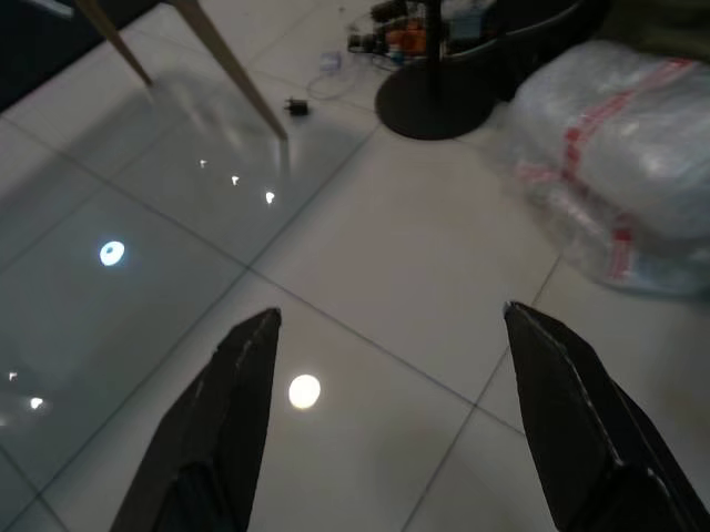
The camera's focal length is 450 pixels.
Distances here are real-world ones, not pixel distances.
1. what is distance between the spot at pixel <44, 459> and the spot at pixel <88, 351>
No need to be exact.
0.21 metres
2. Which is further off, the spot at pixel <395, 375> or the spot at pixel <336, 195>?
The spot at pixel <336, 195>
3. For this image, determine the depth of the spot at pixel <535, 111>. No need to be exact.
0.85 metres
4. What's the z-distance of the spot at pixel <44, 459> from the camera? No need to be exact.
0.84 metres
